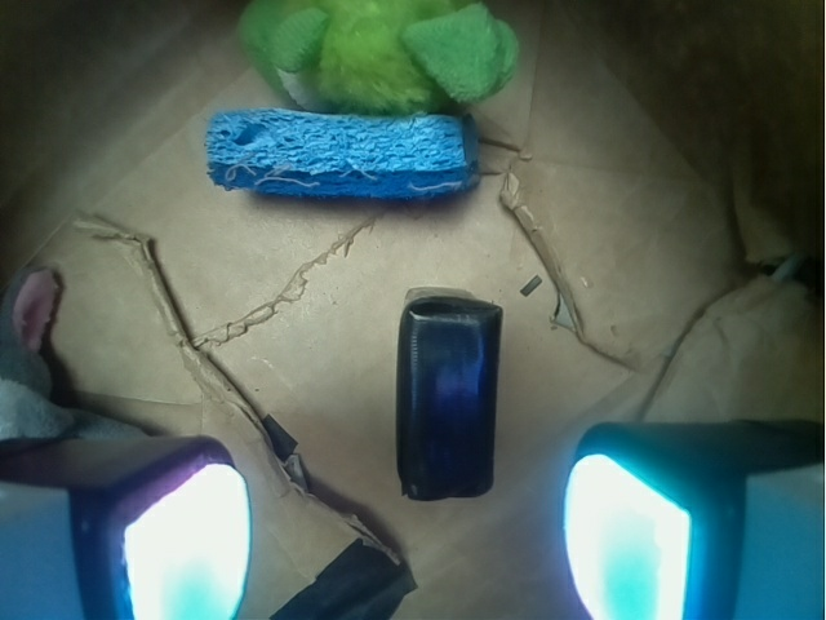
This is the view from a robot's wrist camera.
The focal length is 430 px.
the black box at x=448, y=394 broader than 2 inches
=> nope
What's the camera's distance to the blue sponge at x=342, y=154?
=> 4 inches
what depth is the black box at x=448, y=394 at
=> 4 inches
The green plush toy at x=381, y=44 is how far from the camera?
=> 3 inches
